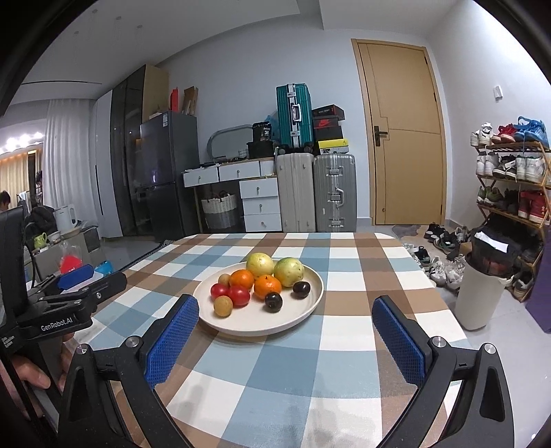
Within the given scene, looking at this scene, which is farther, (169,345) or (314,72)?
(314,72)

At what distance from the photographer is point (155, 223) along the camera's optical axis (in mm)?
2232

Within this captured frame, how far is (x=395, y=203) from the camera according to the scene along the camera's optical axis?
2110 mm

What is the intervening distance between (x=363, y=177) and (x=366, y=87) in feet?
3.432

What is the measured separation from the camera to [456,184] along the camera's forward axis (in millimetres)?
1741

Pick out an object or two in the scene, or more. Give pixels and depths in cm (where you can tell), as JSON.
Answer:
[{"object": "cream plate", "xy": [303, 312]}, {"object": "fruits", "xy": [262, 281], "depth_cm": 31.1}, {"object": "checked table", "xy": [344, 341], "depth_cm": 22.2}]

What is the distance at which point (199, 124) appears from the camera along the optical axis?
221.9cm

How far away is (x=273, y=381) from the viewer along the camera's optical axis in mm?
177

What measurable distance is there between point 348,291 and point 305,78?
2371 mm

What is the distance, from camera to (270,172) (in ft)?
5.960

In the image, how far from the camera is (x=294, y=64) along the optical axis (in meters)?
1.780

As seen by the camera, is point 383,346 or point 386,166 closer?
point 383,346

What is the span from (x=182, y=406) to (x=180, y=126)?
250.7 cm

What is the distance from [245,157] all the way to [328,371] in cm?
208.2

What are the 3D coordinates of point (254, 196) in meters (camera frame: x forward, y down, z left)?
(1.873, -0.384, 0.281)

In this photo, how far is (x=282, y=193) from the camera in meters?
1.809

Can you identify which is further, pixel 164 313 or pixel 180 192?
pixel 180 192

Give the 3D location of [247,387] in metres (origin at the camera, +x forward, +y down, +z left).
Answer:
(0.170, 0.147, 0.038)
